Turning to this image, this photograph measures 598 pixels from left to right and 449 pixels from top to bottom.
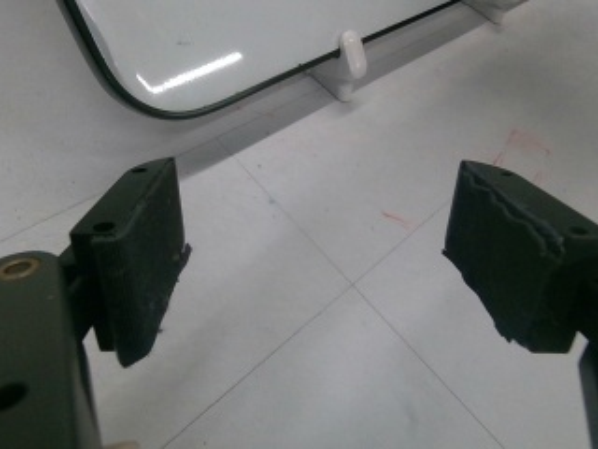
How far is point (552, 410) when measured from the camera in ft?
0.51

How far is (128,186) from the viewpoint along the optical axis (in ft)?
0.30

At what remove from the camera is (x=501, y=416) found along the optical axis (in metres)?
0.15

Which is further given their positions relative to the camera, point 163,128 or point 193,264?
point 163,128

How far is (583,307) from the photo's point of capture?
77 mm

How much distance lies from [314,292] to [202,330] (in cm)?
4.5

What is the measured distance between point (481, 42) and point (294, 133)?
17.5 cm

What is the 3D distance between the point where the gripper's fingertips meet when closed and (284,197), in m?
0.07

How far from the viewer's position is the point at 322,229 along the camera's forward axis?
17.6 cm

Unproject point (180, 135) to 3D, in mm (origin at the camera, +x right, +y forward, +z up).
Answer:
(-54, 185, 41)

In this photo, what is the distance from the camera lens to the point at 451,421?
14.5cm

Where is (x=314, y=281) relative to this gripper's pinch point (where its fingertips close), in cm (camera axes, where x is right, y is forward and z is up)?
(0.4, 5.4, -2.7)

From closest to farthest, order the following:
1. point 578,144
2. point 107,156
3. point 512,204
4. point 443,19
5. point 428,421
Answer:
point 512,204 → point 428,421 → point 107,156 → point 578,144 → point 443,19

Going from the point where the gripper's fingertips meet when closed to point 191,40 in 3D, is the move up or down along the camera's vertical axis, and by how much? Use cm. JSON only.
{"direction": "up", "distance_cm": 6.5}

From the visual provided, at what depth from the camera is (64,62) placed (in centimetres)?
19.3

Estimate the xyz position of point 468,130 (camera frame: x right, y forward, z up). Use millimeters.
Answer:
(96, 231, 53)

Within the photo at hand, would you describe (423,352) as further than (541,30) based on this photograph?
No

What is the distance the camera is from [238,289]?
0.15m

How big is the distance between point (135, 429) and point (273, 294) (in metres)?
0.06

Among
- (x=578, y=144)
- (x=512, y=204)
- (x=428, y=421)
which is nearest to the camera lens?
(x=512, y=204)

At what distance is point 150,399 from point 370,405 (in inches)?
2.92

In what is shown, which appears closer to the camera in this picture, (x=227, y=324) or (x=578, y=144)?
(x=227, y=324)

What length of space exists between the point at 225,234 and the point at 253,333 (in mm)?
42

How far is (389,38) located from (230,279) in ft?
0.64

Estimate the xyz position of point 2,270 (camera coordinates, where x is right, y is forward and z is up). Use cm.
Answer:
(-5.3, 7.1, -0.8)

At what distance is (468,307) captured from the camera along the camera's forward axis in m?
0.17

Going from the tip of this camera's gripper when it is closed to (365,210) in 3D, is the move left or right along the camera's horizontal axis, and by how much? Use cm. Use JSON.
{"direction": "right", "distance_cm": 2.7}
